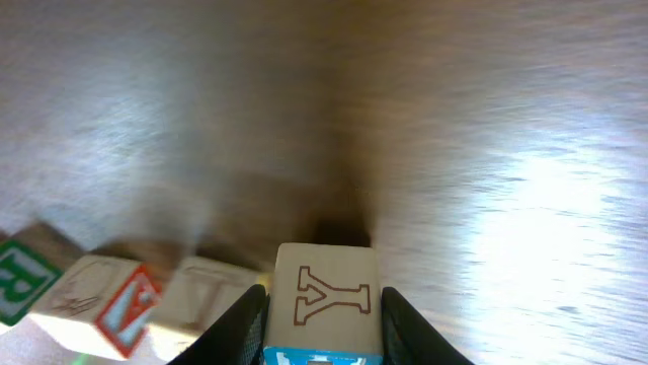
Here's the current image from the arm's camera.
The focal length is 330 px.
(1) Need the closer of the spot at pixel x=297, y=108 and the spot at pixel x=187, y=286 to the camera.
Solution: the spot at pixel x=297, y=108
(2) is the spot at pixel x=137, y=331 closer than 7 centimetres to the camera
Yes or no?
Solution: no
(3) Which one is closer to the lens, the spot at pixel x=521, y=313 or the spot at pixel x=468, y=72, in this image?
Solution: the spot at pixel x=468, y=72
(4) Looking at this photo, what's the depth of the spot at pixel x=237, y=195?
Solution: 10.6 centimetres
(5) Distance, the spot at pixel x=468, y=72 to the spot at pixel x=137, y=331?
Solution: 15.2 centimetres
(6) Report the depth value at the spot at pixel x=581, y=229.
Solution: 8.6 centimetres
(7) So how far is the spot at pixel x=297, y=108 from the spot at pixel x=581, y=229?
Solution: 8.1 centimetres
